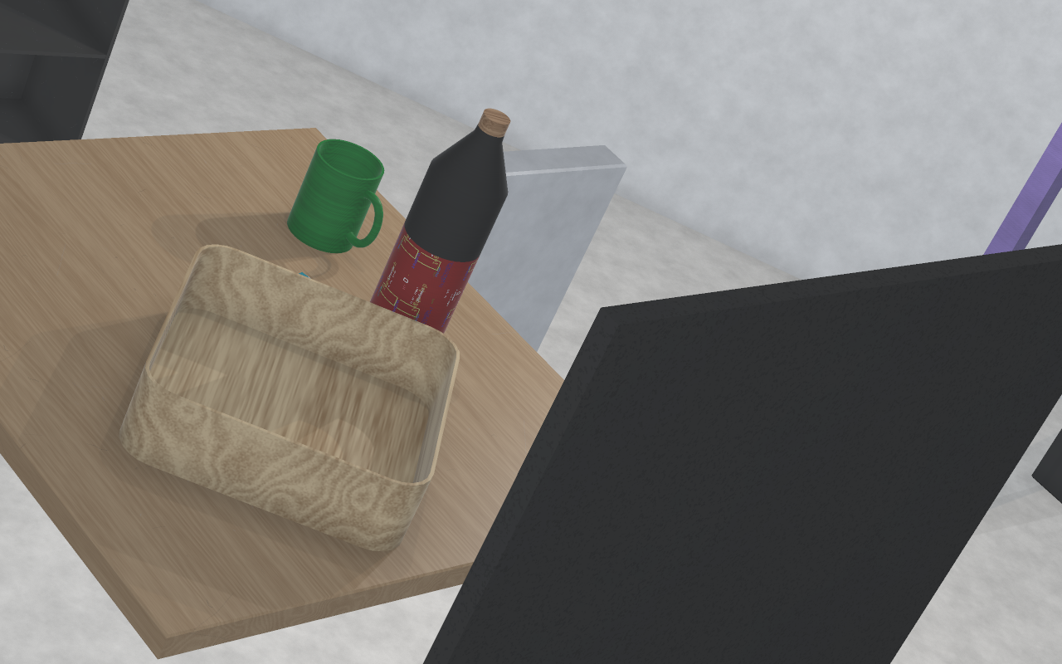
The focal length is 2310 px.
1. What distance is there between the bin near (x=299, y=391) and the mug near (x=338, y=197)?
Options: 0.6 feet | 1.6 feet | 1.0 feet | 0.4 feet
1.0 feet
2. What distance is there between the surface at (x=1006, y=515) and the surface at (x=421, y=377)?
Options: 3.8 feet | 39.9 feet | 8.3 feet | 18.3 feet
8.3 feet
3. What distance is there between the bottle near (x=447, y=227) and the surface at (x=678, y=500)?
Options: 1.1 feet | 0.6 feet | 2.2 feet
2.2 feet
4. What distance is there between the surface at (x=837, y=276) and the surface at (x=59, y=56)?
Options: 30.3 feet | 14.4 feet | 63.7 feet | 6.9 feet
6.9 feet
